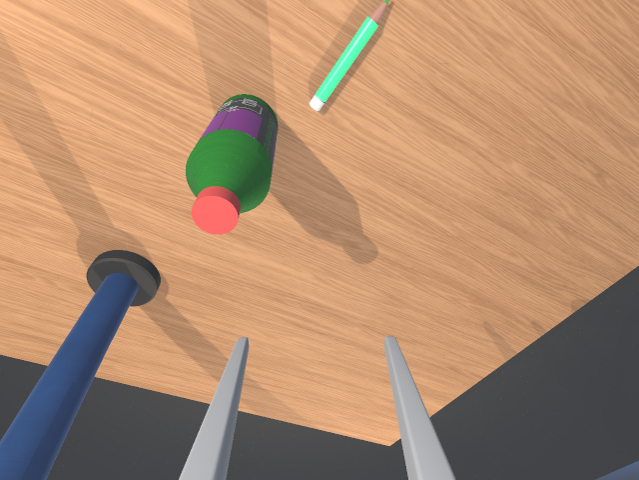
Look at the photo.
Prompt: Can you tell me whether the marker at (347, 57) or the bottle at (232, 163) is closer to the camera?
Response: Pretty sure it's the bottle.

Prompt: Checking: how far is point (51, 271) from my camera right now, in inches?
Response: Point (51, 271) sits about 19.0 inches away.

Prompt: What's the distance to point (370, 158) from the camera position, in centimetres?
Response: I'd estimate 40.9 centimetres.

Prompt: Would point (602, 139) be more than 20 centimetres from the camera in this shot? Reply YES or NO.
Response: YES

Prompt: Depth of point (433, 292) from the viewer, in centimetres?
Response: 54.3 centimetres from the camera.

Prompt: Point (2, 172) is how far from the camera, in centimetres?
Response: Its depth is about 39.7 centimetres.

